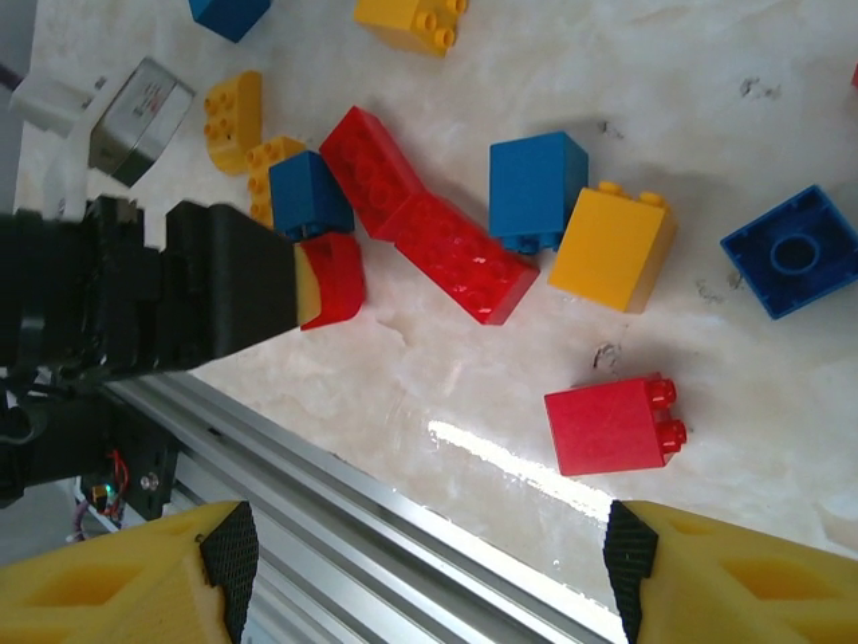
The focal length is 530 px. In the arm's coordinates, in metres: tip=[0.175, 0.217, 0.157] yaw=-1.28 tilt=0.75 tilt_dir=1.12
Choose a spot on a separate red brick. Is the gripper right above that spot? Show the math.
Separate red brick: at (610, 427)
Spot straight below the gripper: (613, 433)
Gap right in the image ≈ 0.000 m
Gap up in the image ≈ 0.002 m
Image right, in the arm's axes = (cos(yaw), sin(yaw)) = (cos(-1.28), sin(-1.28)) = (0.287, -0.958)
Image up, in the arm's axes = (-sin(yaw), cos(yaw)) = (0.958, 0.287)
Move = gap right · image right + gap up · image up = 0.000 · (0.287, -0.958) + 0.002 · (0.958, 0.287) = (0.002, 0.001) m
New position = tip + move = (0.175, 0.217) + (0.002, 0.001) = (0.177, 0.218) m
Length of the move = √(0.002² + 0.001²) = 0.002 m
Lined up (within 0.02 m)? 0.002 < 0.02, so yes
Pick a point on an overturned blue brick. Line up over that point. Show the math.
Overturned blue brick: at (794, 251)
Spot straight below the gripper: (613, 433)
Gap right in the image ≈ 0.056 m
Gap up in the image ≈ 0.062 m
Image right, in the arm's axes = (cos(yaw), sin(yaw)) = (cos(-1.28), sin(-1.28)) = (0.287, -0.958)
Image up, in the arm's axes = (-sin(yaw), cos(yaw)) = (0.958, 0.287)
Move = gap right · image right + gap up · image up = 0.056 · (0.287, -0.958) + 0.062 · (0.958, 0.287) = (0.075, -0.036) m
New position = tip + move = (0.175, 0.217) + (0.075, -0.036) = (0.250, 0.181) m
Length of the move = √(0.075² + (-0.036)²) = 0.083 m
Already lined up (within 0.02 m)? 0.083 ≥ 0.02, so no
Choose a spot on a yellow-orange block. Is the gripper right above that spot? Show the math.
Yellow-orange block: at (614, 248)
Spot straight below the gripper: (613, 433)
Gap right in the image ≈ 0.002 m
Gap up in the image ≈ 0.066 m
Image right, in the arm's axes = (cos(yaw), sin(yaw)) = (cos(-1.28), sin(-1.28)) = (0.287, -0.958)
Image up, in the arm's axes = (-sin(yaw), cos(yaw)) = (0.958, 0.287)
Move = gap right · image right + gap up · image up = 0.002 · (0.287, -0.958) + 0.066 · (0.958, 0.287) = (0.064, 0.017) m
New position = tip + move = (0.175, 0.217) + (0.064, 0.017) = (0.239, 0.234) m
Length of the move = √(0.064² + 0.017²) = 0.066 m
Lined up (within 0.02 m)? 0.066 ≥ 0.02, so no
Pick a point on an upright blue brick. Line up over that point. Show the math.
Upright blue brick: at (536, 188)
Spot straight below the gripper: (613, 433)
Gap right in the image ≈ -0.028 m
Gap up in the image ≈ 0.093 m
Image right, in the arm's axes = (cos(yaw), sin(yaw)) = (cos(-1.28), sin(-1.28)) = (0.287, -0.958)
Image up, in the arm's axes = (-sin(yaw), cos(yaw)) = (0.958, 0.287)
Move = gap right · image right + gap up · image up = -0.028 · (0.287, -0.958) + 0.093 · (0.958, 0.287) = (0.081, 0.054) m
New position = tip + move = (0.175, 0.217) + (0.081, 0.054) = (0.256, 0.271) m
Length of the move = √(0.081² + 0.054²) = 0.097 m
Already lined up (within 0.02 m)? 0.097 ≥ 0.02, so no
